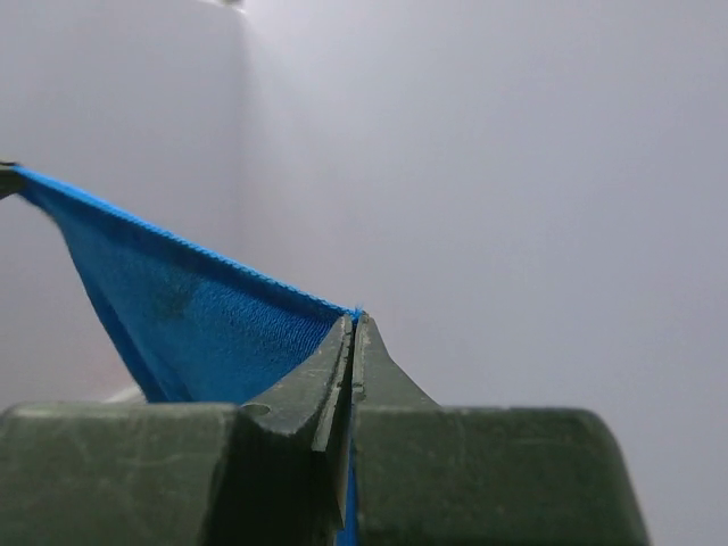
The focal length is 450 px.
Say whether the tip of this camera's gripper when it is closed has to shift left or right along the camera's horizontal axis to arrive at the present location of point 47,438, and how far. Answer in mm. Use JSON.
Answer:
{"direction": "left", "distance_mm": 18}

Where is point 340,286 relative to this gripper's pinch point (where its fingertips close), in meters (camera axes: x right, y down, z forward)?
(-0.059, 0.012, 0.752)

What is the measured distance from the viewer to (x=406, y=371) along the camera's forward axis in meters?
0.84

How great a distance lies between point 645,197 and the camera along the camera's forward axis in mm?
532

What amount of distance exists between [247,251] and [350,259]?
1.084ft

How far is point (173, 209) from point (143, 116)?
0.615 feet

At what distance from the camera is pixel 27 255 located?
2.389ft

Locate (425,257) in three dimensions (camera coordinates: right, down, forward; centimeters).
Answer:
(9.0, -2.3, 75.6)

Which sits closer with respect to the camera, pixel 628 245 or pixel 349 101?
pixel 628 245

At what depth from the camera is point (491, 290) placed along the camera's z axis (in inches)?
27.33

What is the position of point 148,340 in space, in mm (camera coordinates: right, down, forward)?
(-117, 36, 231)

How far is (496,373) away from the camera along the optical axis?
0.72m

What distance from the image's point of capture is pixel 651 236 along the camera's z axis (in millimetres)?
540

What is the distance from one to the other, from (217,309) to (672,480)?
0.67m

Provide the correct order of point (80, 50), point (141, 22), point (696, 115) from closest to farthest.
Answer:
point (696, 115)
point (80, 50)
point (141, 22)

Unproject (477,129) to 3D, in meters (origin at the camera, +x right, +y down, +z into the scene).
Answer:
(0.151, -0.205, 0.643)

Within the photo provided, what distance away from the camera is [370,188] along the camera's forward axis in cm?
79.5

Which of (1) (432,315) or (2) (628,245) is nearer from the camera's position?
(2) (628,245)

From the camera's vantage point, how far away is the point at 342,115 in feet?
2.61

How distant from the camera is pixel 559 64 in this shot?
1.812 ft

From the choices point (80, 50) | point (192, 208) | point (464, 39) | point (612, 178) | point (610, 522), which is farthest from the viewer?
point (192, 208)

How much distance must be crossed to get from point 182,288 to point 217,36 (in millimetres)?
842

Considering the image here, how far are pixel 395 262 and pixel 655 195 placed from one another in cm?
41.1

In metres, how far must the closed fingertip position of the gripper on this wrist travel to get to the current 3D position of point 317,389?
0.07

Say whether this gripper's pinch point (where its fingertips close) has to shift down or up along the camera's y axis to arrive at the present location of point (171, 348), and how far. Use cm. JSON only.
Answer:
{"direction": "down", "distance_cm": 2.0}

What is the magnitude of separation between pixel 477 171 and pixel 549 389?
1.139 ft
